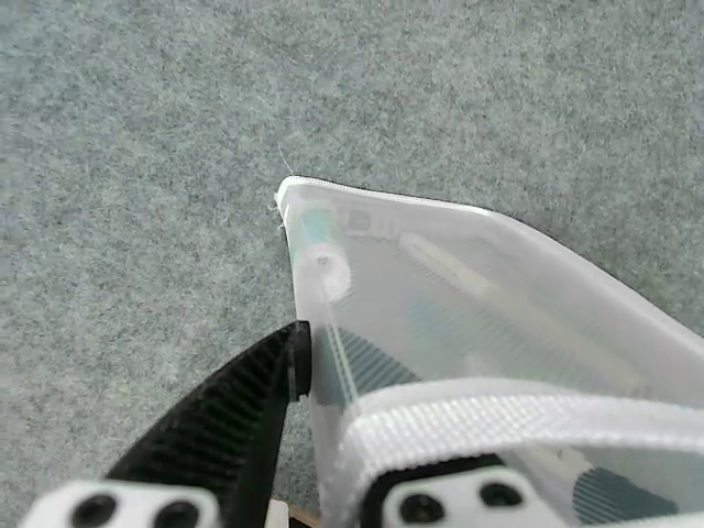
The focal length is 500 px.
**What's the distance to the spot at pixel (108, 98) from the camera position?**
The distance between the lens and the spot at pixel (108, 98) is 25.8 centimetres.

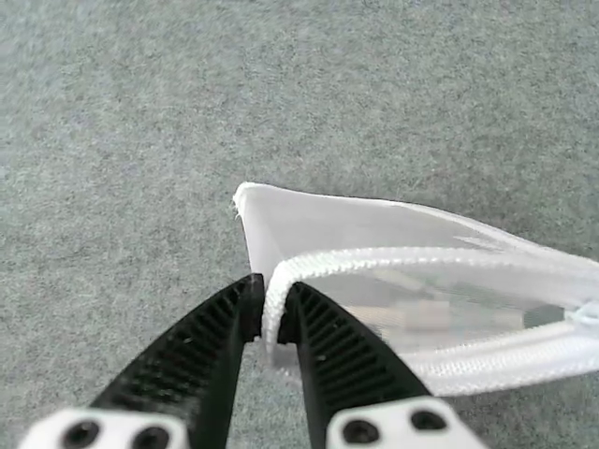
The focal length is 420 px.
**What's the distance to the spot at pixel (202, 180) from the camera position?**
The distance between the lens and the spot at pixel (202, 180) is 32.8 centimetres.

